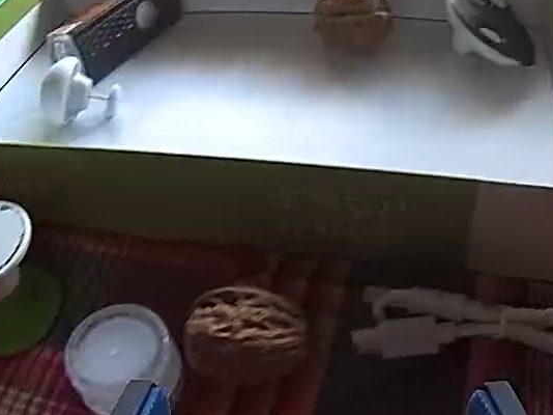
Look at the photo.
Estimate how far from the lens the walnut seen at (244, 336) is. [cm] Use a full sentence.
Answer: The walnut seen at (244, 336) lies at roughly 14.2 cm from the camera.
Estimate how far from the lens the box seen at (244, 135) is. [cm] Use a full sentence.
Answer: The box seen at (244, 135) lies at roughly 22.4 cm from the camera.
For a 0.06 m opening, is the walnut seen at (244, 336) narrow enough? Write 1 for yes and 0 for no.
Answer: 1
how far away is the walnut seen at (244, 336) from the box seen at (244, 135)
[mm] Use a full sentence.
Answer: Taking depth into account, the box seen at (244, 135) and the walnut seen at (244, 336) are 101 mm apart.
